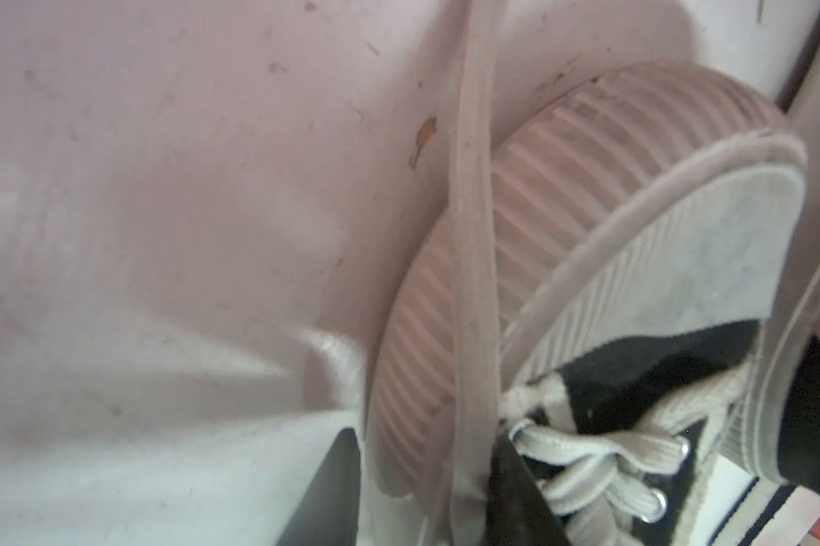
Q1. With pixel x increasing to the right, is the white shoelace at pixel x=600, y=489's x-coordinate minus the image centre's x negative or positive?
A1. positive

Q2. If a hand at the photo's centre retreats from the white shoelace, does it go left or right?
A2. left

